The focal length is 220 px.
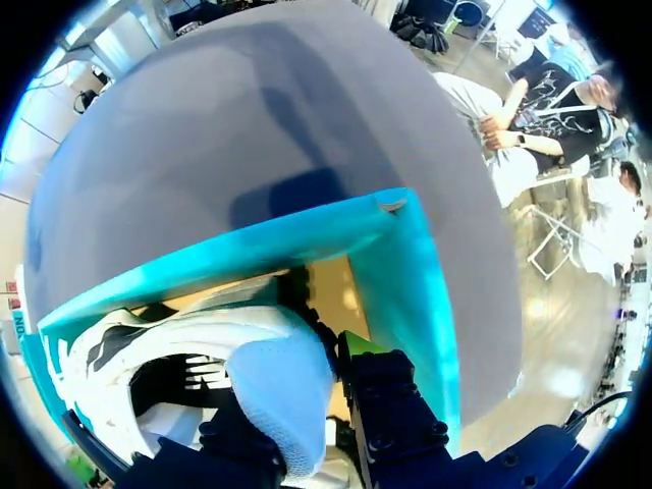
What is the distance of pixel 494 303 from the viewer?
20.8cm

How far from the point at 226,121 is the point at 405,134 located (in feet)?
0.73

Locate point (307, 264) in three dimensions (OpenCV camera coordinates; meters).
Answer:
(-0.016, 0.014, 0.198)

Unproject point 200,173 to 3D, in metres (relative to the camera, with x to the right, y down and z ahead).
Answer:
(-0.143, -0.087, 0.208)

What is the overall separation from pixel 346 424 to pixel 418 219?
232mm

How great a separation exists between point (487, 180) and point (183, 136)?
0.41 metres

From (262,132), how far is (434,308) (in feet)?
0.79

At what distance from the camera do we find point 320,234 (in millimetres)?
70

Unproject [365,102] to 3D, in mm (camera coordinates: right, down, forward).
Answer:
(52, -187, 224)

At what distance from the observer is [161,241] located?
0.20m

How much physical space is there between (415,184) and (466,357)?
0.22 meters

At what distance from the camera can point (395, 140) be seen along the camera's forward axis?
22.0cm

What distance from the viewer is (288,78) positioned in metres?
0.22

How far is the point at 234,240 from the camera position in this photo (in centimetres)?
6.5

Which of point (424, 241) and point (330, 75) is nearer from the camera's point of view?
point (424, 241)

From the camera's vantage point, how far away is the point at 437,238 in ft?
0.69

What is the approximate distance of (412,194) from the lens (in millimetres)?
64

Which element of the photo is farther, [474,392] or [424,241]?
[474,392]

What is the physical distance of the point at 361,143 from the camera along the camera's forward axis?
8.56 inches

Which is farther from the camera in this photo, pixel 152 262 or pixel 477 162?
pixel 477 162
